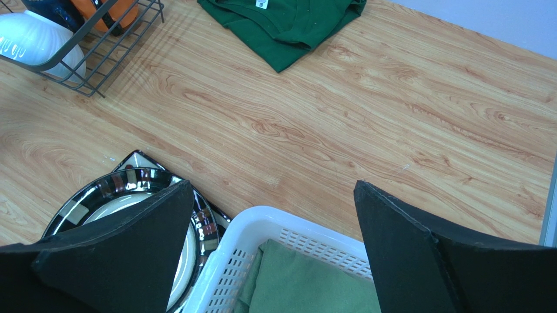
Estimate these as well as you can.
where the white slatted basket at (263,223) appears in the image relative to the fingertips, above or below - Below.
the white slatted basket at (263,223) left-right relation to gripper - Left.
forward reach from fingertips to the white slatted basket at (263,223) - 0.05 meters.
